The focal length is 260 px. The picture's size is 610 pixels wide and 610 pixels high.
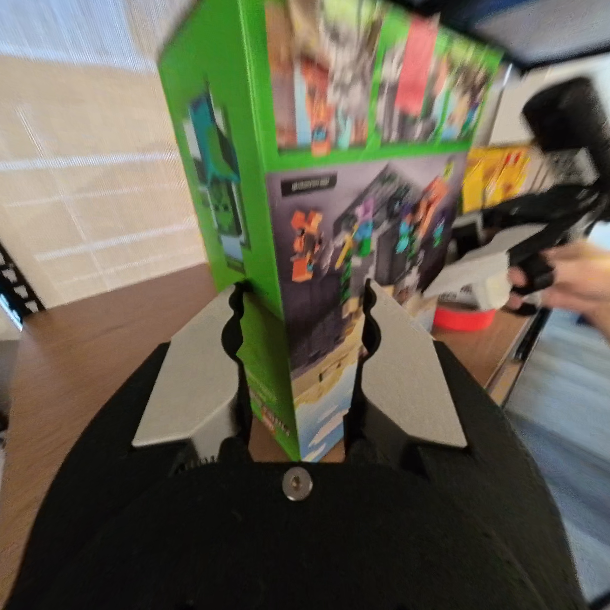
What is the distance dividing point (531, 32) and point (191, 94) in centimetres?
176.0

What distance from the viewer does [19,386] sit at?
0.994 feet

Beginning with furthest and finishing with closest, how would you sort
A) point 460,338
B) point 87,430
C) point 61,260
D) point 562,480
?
point 562,480 > point 61,260 > point 460,338 > point 87,430

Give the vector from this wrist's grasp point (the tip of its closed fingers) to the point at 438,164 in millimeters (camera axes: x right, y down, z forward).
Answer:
(84, -74, 8)

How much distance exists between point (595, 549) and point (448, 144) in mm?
1709

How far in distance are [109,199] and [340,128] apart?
544mm

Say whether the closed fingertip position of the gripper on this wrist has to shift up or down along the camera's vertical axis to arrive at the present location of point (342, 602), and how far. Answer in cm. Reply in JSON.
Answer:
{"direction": "down", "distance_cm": 5.8}

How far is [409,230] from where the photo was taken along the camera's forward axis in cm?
16.5

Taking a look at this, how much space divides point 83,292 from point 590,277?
0.719m

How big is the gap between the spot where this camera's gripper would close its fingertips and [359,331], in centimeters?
4.9

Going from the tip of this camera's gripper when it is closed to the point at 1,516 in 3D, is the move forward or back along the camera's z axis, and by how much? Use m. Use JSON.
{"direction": "forward", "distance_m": 0.034}

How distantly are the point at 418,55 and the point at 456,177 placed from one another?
0.088m

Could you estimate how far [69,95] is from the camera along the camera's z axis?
40.1 centimetres

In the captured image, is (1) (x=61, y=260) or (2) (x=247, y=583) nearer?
(2) (x=247, y=583)

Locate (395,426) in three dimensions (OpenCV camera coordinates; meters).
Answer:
(0.023, 0.030, 0.064)

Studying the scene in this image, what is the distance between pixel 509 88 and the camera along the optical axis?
1.480ft

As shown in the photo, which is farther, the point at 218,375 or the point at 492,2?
the point at 492,2

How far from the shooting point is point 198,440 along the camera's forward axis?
64mm

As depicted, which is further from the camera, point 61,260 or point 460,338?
point 61,260

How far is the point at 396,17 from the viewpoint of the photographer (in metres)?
0.104

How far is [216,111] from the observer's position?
3.98 inches

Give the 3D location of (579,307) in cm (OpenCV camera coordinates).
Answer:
(25.6, 0.2, 23.8)

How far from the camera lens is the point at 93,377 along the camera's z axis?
30.8cm

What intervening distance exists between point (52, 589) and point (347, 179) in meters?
0.139

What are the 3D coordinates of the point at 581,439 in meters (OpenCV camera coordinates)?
(1.473, 0.719, 1.365)

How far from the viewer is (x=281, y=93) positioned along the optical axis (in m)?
0.087

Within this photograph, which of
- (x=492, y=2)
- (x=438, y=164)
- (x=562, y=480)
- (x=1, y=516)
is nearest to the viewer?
(x=438, y=164)
